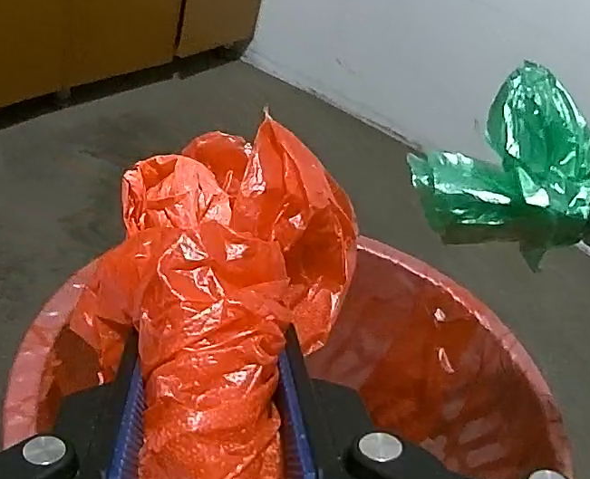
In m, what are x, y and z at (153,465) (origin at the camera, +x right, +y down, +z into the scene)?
(-0.025, 0.042, 0.094)

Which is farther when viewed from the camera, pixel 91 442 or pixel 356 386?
pixel 356 386

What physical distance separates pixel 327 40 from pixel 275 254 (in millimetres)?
1634

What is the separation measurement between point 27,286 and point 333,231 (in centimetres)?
87.9

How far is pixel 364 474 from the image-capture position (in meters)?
0.074

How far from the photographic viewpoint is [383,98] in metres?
1.618

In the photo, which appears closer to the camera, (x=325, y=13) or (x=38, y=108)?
(x=38, y=108)

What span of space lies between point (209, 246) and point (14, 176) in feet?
3.711

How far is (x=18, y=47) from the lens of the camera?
1.073 m

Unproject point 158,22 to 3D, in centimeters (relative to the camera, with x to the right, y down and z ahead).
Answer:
(-35.7, -58.4, 138.6)

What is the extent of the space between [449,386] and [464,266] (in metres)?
0.947

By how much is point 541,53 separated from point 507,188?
4.468 feet

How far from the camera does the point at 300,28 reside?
1665mm

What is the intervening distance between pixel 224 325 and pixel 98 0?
1.302 m

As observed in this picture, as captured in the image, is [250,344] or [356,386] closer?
[250,344]

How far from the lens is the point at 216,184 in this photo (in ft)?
0.432

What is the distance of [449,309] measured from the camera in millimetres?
338

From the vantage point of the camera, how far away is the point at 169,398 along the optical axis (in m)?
0.096

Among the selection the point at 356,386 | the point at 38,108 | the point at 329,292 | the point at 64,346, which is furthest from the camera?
the point at 38,108

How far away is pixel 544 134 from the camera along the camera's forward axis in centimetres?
15.4

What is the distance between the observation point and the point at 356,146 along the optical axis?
5.071 ft

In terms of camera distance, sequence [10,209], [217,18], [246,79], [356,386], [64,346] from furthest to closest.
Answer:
[246,79] → [217,18] → [10,209] → [356,386] → [64,346]

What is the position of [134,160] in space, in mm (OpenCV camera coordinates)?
(-365, -180, 1233)
